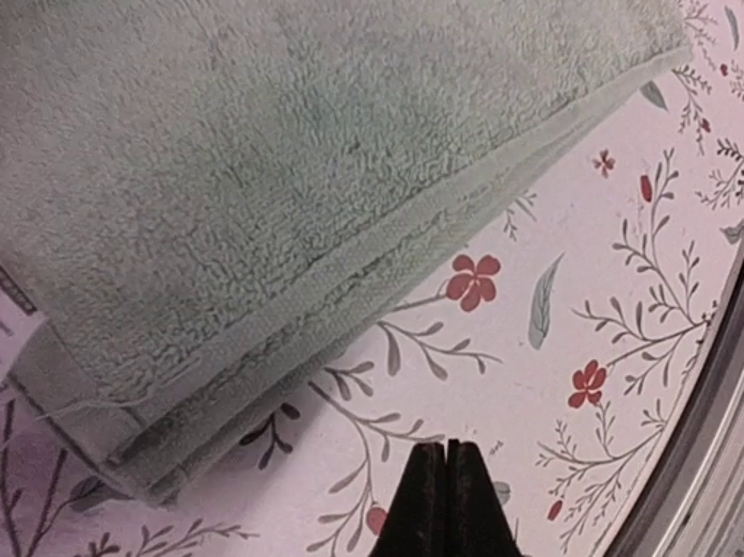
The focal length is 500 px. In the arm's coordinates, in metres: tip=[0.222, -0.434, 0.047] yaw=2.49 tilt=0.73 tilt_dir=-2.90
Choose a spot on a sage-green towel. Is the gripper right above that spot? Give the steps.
Sage-green towel: at (271, 83)
Where the gripper would land: (376, 412)
Error right in the image ≈ -0.032 m
Error up in the image ≈ 0.082 m
Image right, in the arm's axes = (cos(yaw), sin(yaw)) = (cos(2.49), sin(2.49)) = (-0.795, 0.606)
Image up, in the arm's axes = (-sin(yaw), cos(yaw)) = (-0.606, -0.795)
Move = error right * image right + error up * image up = -0.032 * (-0.795, 0.606) + 0.082 * (-0.606, -0.795) = (-0.024, -0.085) m
Target = tip + move = (0.222, -0.434) + (-0.024, -0.085) = (0.198, -0.519) m
Length of the move = sqrt((-0.024)^2 + (-0.085)^2) = 0.088 m
Lined up (within 0.02 m)? 0.088 >= 0.02, so no
